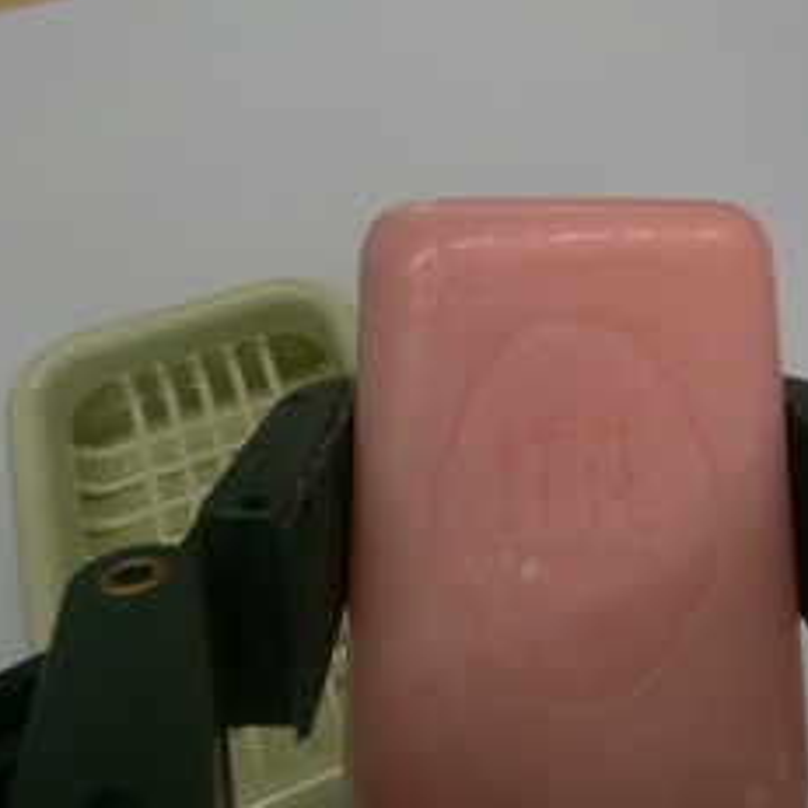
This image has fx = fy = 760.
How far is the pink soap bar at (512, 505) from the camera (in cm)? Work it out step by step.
Real span ≈ 4.8 cm
Edge pixels: (355, 505), (788, 505)
Apparent span = 788 − 355 = 433 px
Depth = focal length × real span ÷ apparent span = 760 × 4.8 ÷ 433 = 8.4 cm
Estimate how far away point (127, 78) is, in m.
0.284
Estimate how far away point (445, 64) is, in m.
0.298
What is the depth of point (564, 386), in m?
0.083
